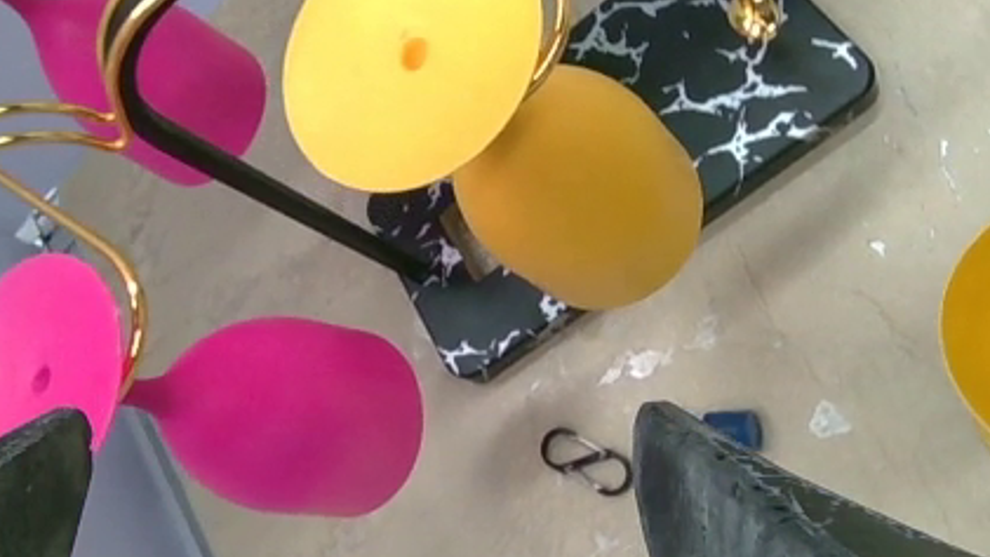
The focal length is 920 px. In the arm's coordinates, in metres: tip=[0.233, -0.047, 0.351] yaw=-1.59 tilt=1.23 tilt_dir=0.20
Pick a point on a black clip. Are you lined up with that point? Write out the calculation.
Black clip: pixel (577, 468)
Where the gripper would land if lowered vertically: (771, 532)
Error right in the image ≈ -0.092 m
Error up in the image ≈ 0.035 m
Image right, in the arm's axes = (cos(yaw), sin(yaw)) = (cos(-1.59), sin(-1.59)) = (-0.019, -1.000)
Image up, in the arm's axes = (-sin(yaw), cos(yaw)) = (1.000, -0.019)
Move = error right × image right + error up × image up = -0.092 × (-0.019, -1.000) + 0.035 × (1.000, -0.019) = (0.037, 0.091) m
Target = tip + move = (0.233, -0.047) + (0.037, 0.091) = (0.270, 0.044) m
Length of the move = √(0.037² + 0.091²) = 0.098 m
Lined up (within 0.02 m)? 0.098 ≥ 0.02, so no
